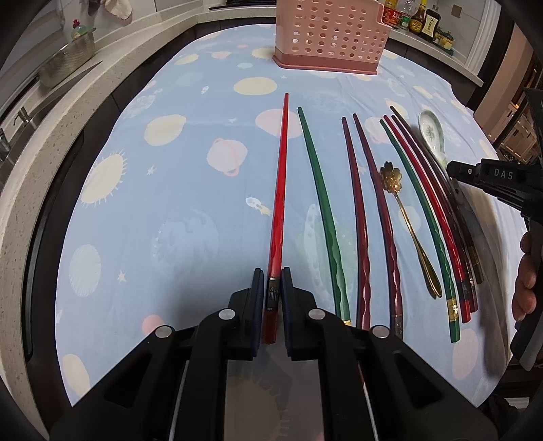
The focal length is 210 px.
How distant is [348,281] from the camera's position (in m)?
0.124

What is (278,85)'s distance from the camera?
220 millimetres

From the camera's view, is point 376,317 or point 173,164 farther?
point 173,164

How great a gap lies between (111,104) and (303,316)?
0.388 m

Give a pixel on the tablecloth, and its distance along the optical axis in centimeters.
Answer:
(176, 210), 14.4 centimeters

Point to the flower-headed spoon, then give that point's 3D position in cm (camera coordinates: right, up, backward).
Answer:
(404, 217), at (10.8, 0.2, -14.6)

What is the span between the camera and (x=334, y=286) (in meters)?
0.123

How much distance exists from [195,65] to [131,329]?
359mm

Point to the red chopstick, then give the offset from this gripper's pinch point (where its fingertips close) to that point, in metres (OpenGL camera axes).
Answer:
(280, 190), offset (0.007, 0.057, -0.022)

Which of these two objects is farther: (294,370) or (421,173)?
(421,173)

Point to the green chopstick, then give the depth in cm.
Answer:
(322, 204), 14.8 cm

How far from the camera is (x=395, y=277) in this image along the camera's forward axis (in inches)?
4.88

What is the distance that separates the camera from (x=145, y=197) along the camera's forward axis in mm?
149

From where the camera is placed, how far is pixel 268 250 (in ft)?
0.435

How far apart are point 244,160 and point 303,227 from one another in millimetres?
72

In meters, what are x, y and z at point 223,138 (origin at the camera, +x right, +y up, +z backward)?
(-0.044, 0.074, -0.176)

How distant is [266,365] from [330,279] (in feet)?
0.220

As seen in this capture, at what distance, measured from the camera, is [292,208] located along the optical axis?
0.480 feet

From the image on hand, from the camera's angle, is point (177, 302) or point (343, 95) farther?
point (343, 95)

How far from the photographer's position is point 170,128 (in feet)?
0.604

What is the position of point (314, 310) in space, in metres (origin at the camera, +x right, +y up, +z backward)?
(0.017, -0.037, -0.077)
